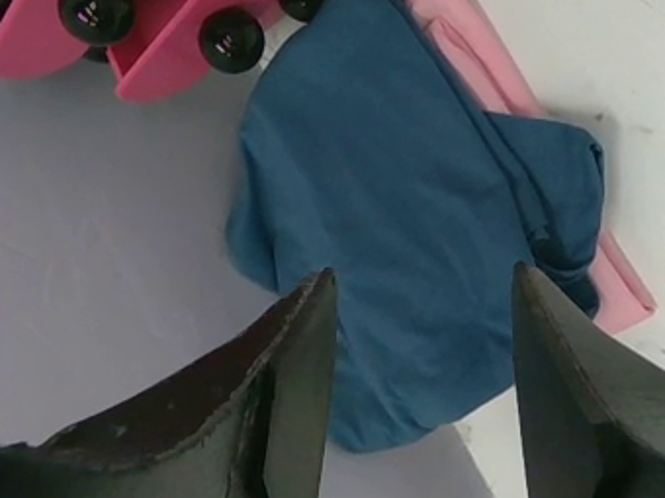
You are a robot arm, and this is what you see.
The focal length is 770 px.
the spot at pixel (491,332) distance to camera: 37.9 cm
depth of the spot at pixel (380,420): 45.9 cm
distance from camera to the spot at pixel (296,319): 11.4 cm
the spot at pixel (615,168) to the spot at pixel (296,319) dist: 26.6 cm
the spot at pixel (605,102) depth from viewpoint: 33.2 cm
the spot at pixel (491,332) to the spot at pixel (218,450) dist: 32.1 cm
the spot at pixel (390,422) distance from lens: 45.2 cm
